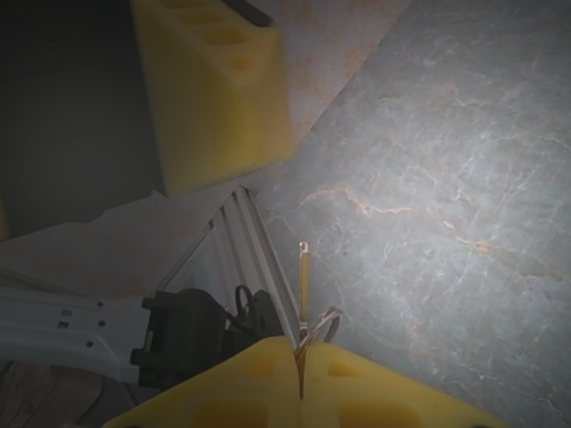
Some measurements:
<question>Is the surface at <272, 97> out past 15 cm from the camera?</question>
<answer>no</answer>
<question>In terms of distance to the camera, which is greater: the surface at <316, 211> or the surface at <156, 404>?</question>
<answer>the surface at <316, 211></answer>
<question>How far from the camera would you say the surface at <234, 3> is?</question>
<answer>roughly 13.4 cm</answer>
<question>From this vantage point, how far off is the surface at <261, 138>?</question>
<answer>roughly 10.1 cm</answer>
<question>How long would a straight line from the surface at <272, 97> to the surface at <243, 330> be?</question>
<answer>roughly 46.1 cm</answer>
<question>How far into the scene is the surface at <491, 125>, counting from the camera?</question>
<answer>roughly 45.4 cm</answer>
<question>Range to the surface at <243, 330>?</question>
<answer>roughly 54.4 cm</answer>
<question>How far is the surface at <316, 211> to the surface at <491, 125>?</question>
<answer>roughly 22.6 cm</answer>
